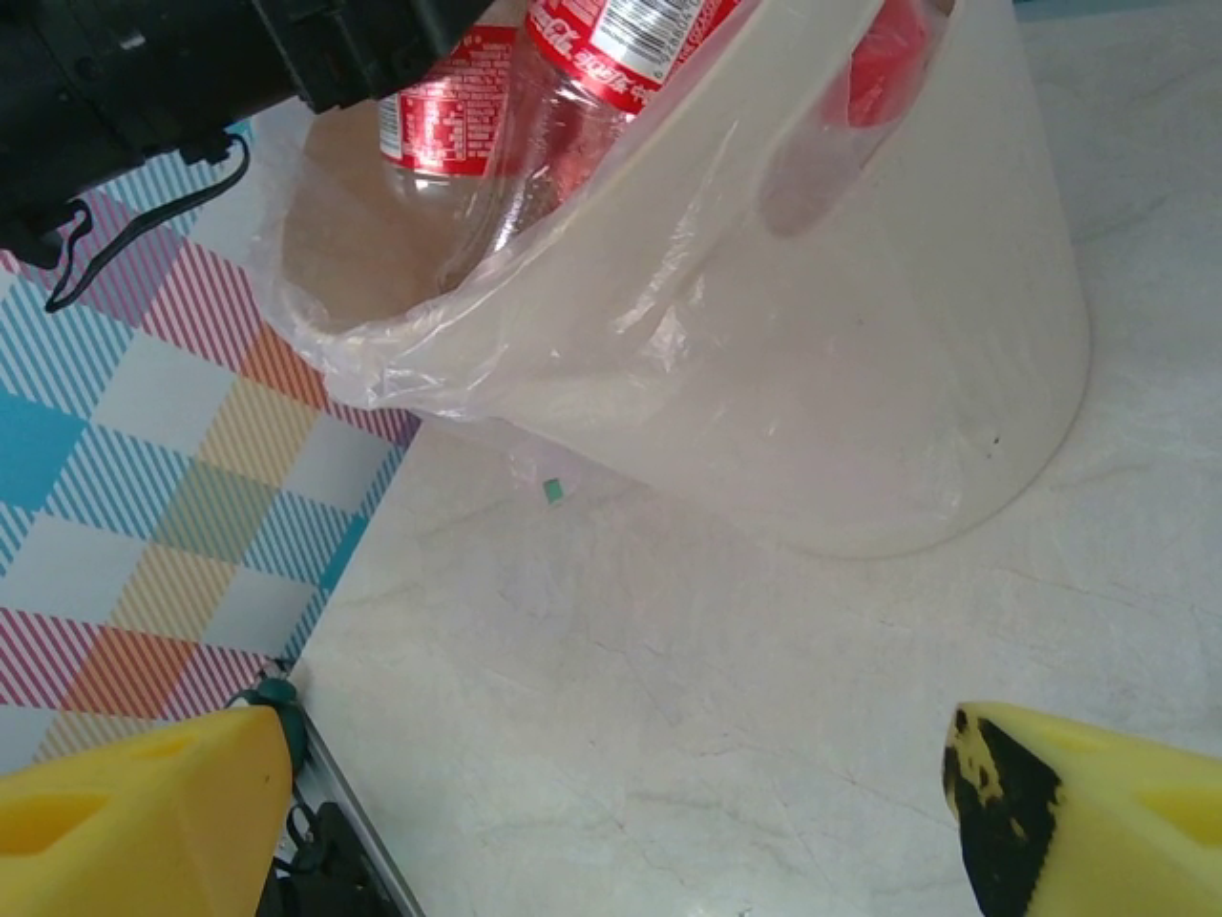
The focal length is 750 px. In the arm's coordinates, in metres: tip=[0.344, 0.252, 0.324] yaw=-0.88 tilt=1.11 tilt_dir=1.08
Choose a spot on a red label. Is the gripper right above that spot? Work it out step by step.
Red label: at (440, 125)
Going straight down, the gripper lands at: (1071, 839)
Offset right in the picture ≈ -0.077 m
Offset up in the picture ≈ 0.199 m
Picture right, in the arm's axes = (cos(yaw), sin(yaw)) = (cos(-0.88), sin(-0.88)) = (0.637, -0.771)
Picture up, in the arm's axes = (-sin(yaw), cos(yaw)) = (0.771, 0.637)
Move = offset right × picture right + offset up × picture up = -0.077 × (0.637, -0.771) + 0.199 × (0.771, 0.637) = (0.104, 0.186) m
Goal = tip + move = (0.344, 0.252) + (0.104, 0.186) = (0.448, 0.438) m
Length of the move = √(0.104² + 0.186²) = 0.213 m
Lined up (within 0.02 m)? 0.213 ≥ 0.02, so no
